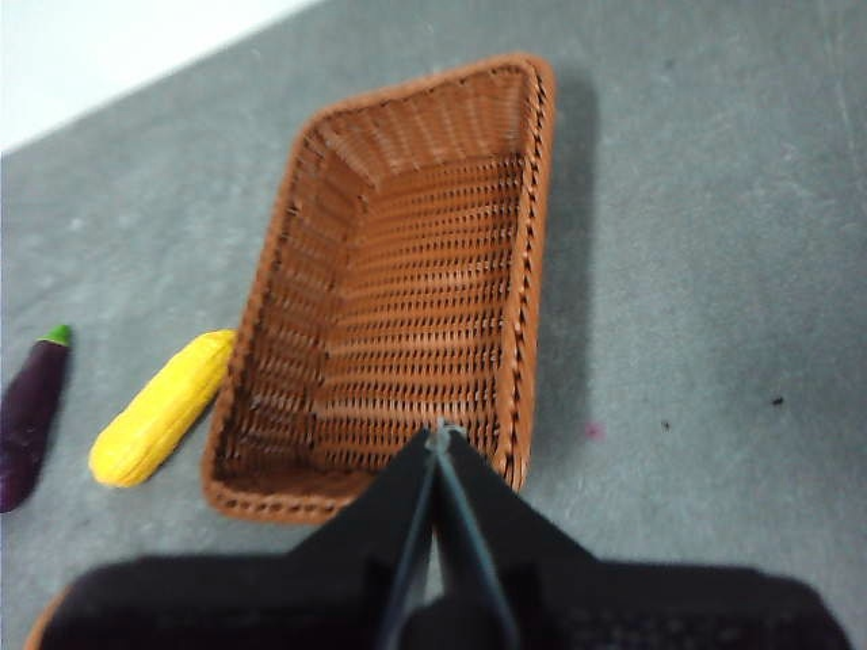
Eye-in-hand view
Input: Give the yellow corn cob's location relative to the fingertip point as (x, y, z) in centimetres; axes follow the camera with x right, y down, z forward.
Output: [-20.8, 5.4, 28.6]
